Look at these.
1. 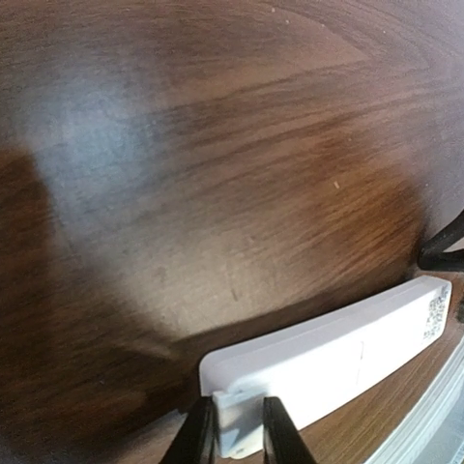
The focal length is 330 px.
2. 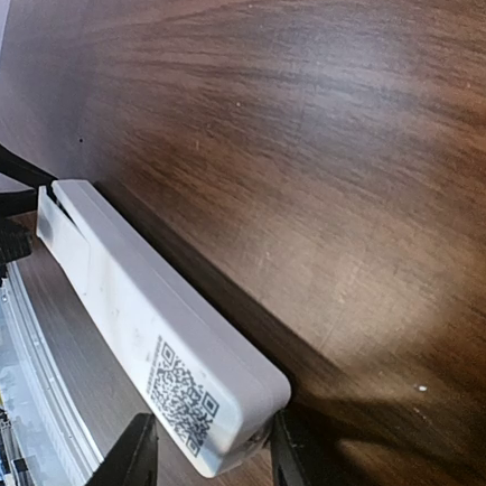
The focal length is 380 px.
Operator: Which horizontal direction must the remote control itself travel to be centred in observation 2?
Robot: right
